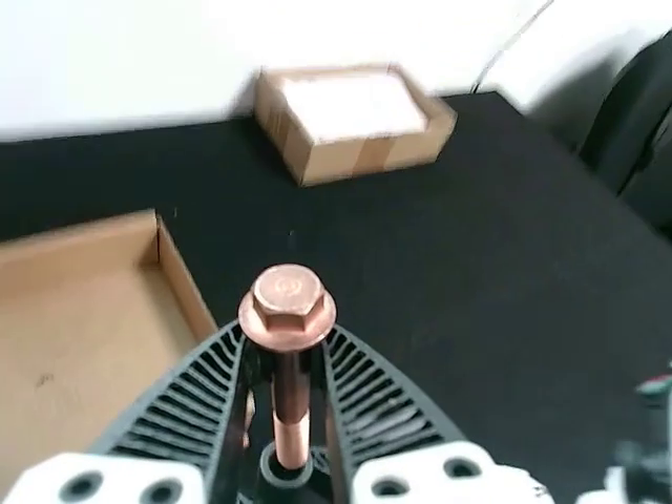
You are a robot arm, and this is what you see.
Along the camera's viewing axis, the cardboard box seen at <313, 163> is 45.1cm out.
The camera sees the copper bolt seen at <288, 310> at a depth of 10.6cm.
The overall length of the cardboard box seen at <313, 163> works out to 21.1cm.
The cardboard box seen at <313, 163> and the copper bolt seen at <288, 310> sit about 35.8cm from each other.
